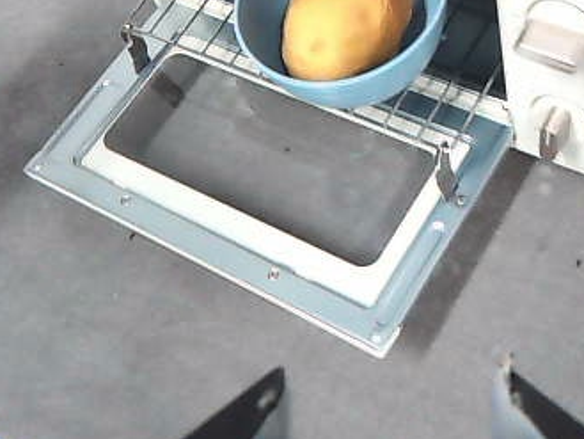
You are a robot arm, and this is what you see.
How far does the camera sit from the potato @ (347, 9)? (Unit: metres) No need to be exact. About 0.40 m.
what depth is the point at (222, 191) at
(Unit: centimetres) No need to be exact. 57 cm or so.
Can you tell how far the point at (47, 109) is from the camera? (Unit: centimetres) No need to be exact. I'd estimate 66 cm.
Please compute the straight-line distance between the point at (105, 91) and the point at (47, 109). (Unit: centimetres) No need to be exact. They're about 7 cm apart.
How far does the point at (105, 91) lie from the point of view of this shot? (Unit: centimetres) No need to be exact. The point at (105, 91) sits about 61 cm away.
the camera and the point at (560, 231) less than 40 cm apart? no
